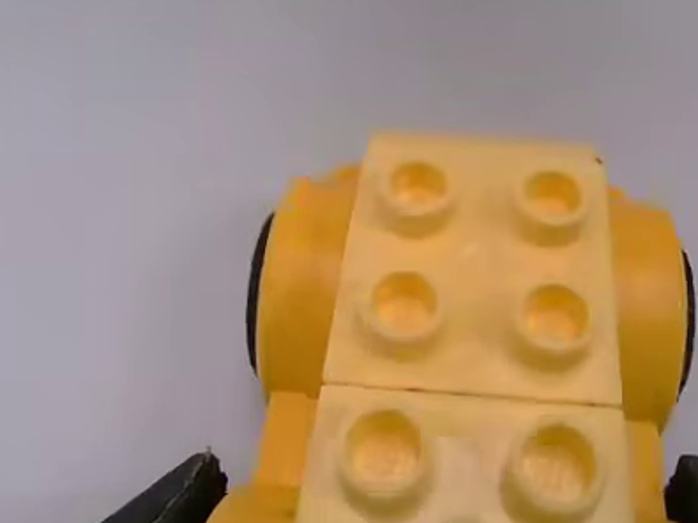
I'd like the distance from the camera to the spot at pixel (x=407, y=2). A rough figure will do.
around 17 centimeters
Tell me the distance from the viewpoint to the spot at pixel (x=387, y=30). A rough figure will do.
around 16 centimeters
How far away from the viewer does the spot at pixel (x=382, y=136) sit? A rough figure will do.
around 9 centimeters
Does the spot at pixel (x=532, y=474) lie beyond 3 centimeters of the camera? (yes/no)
yes
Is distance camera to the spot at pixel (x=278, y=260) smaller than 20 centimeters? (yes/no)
yes
